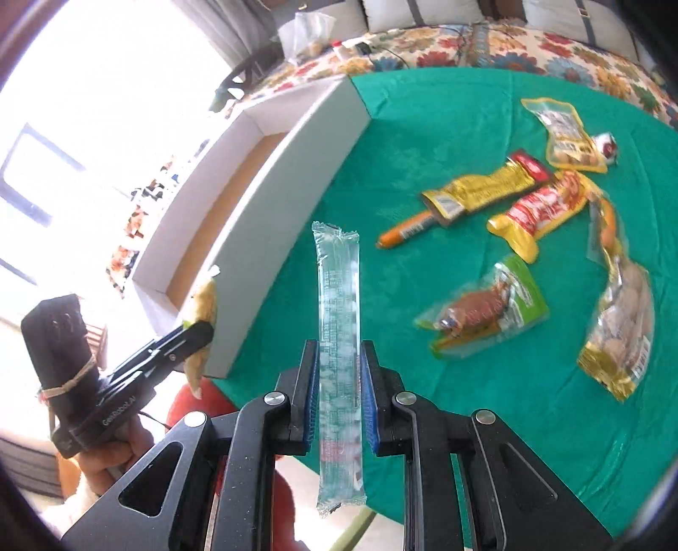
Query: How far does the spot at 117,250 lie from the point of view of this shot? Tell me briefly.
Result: Maybe 95.4 centimeters.
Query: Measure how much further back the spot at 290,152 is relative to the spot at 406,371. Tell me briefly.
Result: Roughly 6.7 centimeters.
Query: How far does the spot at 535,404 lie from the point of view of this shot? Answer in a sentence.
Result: It's roughly 15.6 centimeters from the lens.
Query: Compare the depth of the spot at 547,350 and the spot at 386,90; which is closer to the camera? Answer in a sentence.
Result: I'd say the spot at 547,350.
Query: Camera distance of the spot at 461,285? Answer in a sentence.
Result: It's about 23.2 centimeters away.
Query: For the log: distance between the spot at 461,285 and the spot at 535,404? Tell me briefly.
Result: Straight line: 13.7 centimeters.
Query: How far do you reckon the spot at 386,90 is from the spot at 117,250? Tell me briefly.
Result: About 131.4 centimeters.
